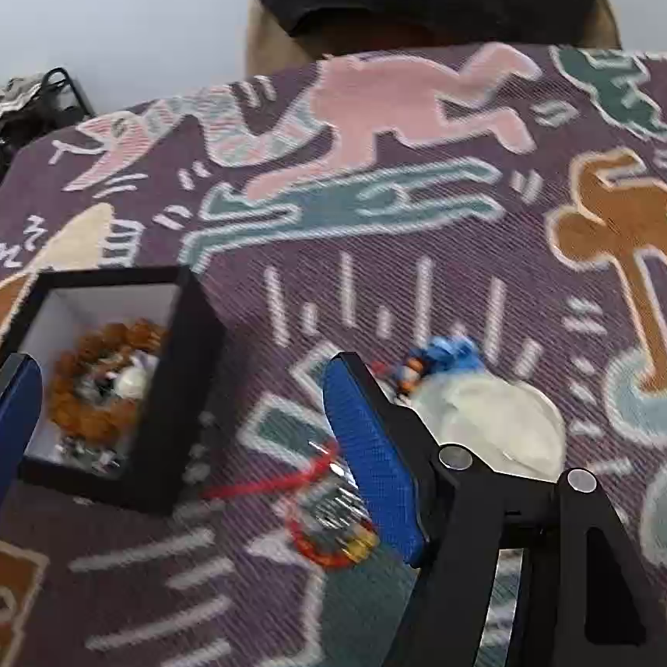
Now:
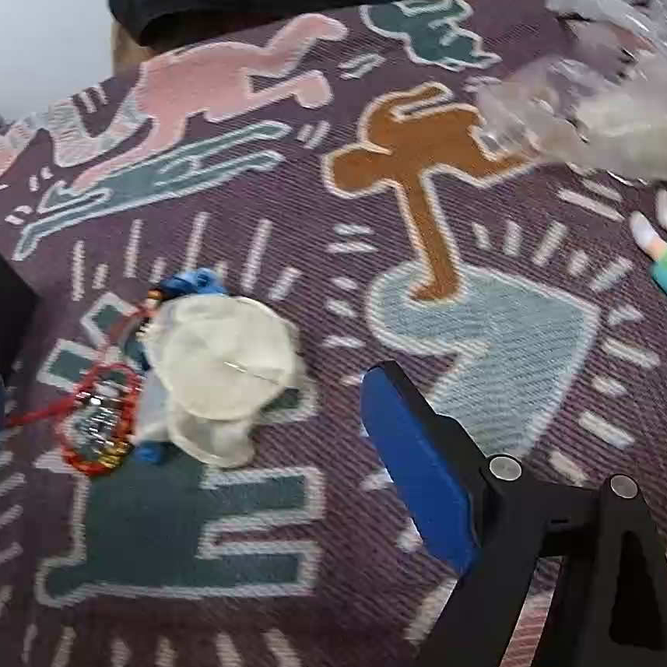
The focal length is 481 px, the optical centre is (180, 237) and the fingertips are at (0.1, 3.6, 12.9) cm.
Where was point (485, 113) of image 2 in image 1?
out of view
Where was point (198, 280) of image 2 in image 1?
[457, 351]
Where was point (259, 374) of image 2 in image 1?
[530, 465]
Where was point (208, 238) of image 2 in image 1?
[438, 291]
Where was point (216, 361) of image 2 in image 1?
[494, 451]
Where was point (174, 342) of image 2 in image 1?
[452, 428]
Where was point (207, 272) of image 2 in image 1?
[464, 341]
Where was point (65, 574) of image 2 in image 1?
out of view
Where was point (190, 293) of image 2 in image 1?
[452, 366]
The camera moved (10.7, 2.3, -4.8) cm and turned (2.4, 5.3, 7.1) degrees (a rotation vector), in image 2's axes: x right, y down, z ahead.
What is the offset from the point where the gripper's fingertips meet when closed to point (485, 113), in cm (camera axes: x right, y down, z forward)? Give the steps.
In image 1: out of view, so can't triangulate
Depth ~ 23.1 cm
Right of the camera ~ 17.7 cm
Down from the camera ~ -7.2 cm
Offset = (right, down, depth) - fingertips = (17.7, -7.2, 23.1) - (0.1, 3.6, 12.9) = (17.6, -10.8, 10.2) cm
Would closing now pinch that exact spot? no
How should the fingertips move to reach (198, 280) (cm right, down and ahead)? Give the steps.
In image 1: (457, 351)
Lens distortion: too large to triangulate
Depth ~ 24.8 cm
Right of the camera = (x - centre x) * depth / focal length = (198 - 180) * 24.8 / 481 = 0.9 cm
Down from the camera = (y - centre y) * depth / focal length = (280 - 237) * 24.8 / 481 = 2.2 cm
Offset = (right, down, depth) - fingertips = (0.9, 2.2, 24.8) - (0.1, 3.6, 12.9) = (0.8, -1.4, 11.9) cm
Would closing now pinch that exact spot? no
